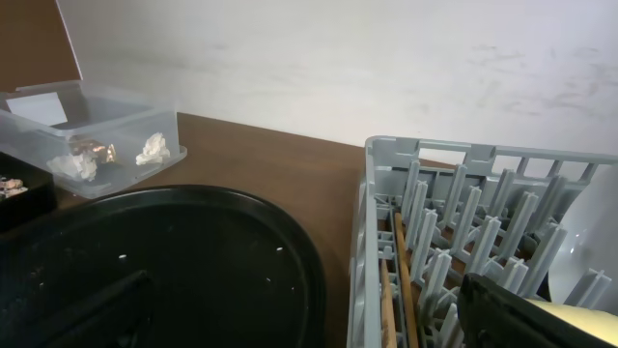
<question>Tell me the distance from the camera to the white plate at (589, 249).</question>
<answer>about 280 mm</answer>
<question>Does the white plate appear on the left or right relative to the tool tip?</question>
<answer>right</answer>
